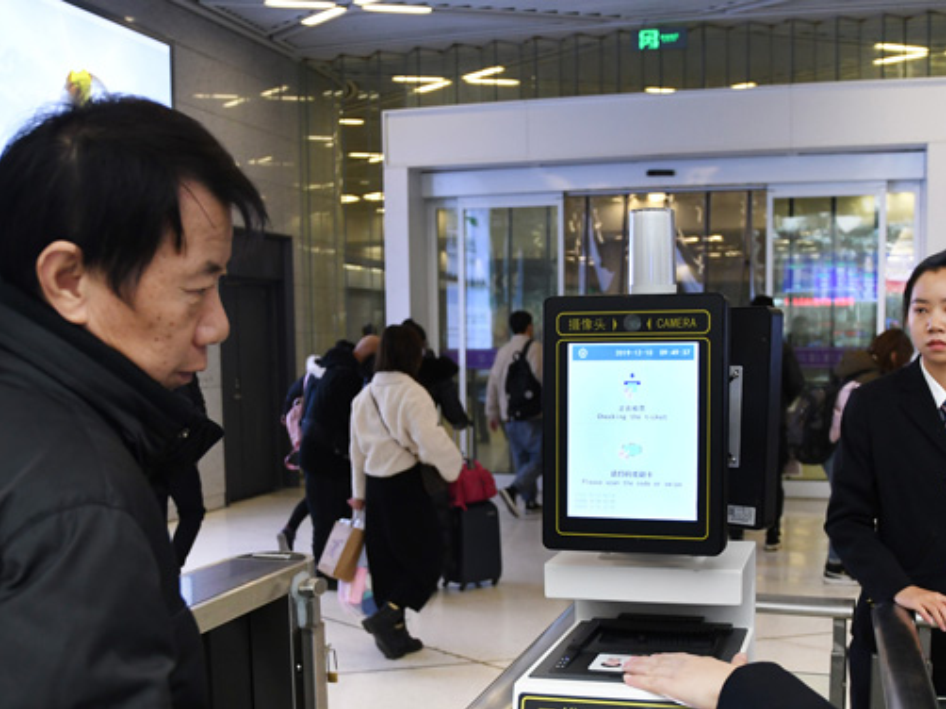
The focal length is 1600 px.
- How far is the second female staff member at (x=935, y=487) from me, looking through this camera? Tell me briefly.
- Somewhere near 3.45 m.
